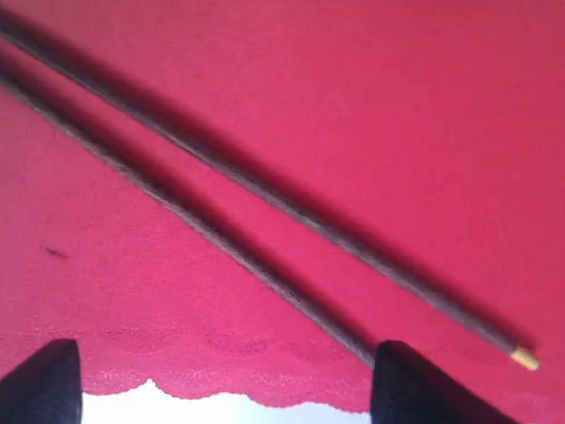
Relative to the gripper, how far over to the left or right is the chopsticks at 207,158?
Around 0.7 centimeters left.
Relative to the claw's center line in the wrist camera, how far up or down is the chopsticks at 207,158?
3.6 centimeters up.
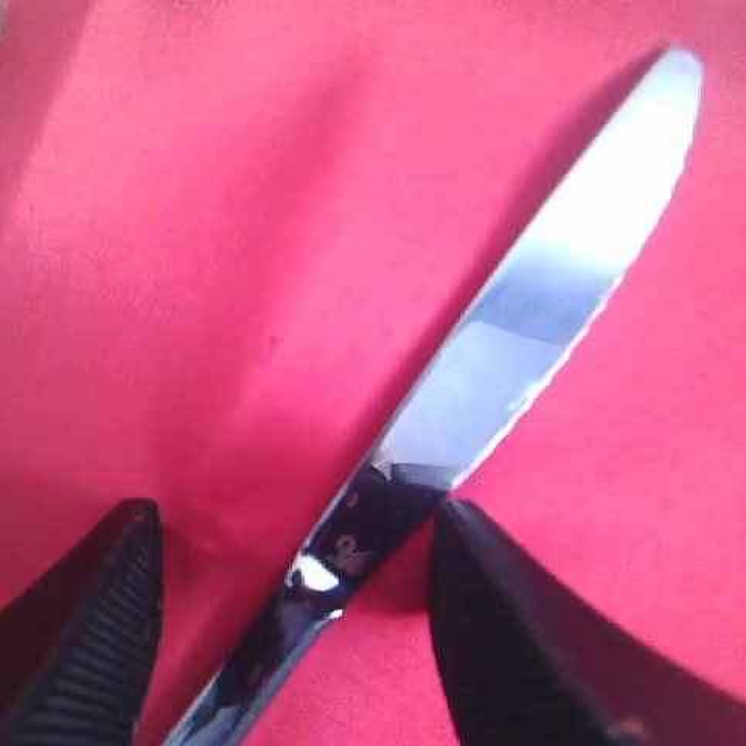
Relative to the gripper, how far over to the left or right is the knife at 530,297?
Around 3.6 centimeters right.
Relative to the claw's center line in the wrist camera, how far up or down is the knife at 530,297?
3.8 centimeters up.
